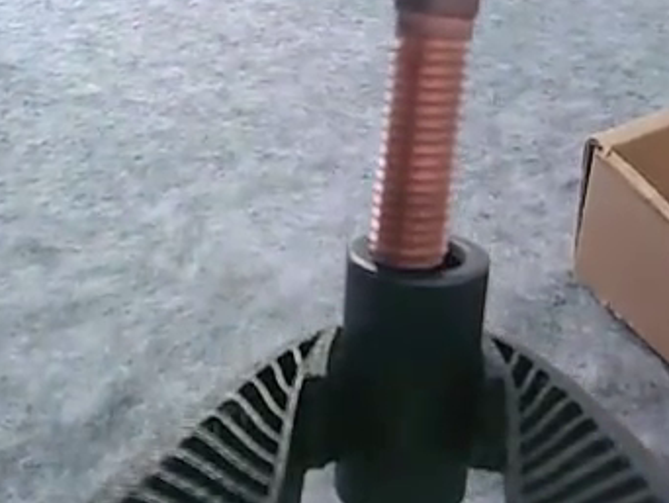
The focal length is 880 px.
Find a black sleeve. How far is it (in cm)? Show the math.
Pixel: (407, 382)
Edge pixels: (328, 376), (482, 387)
Size in pixels = √((482 − 328)² + (387 − 376)²) = 154 px
Physical size ≈ 2.1 cm
Distance = focal length × physical size / size in pixels = 880 × 2.1 / 154 = 12.0 cm
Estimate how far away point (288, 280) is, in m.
0.242
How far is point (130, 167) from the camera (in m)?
0.292
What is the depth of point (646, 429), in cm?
19.9
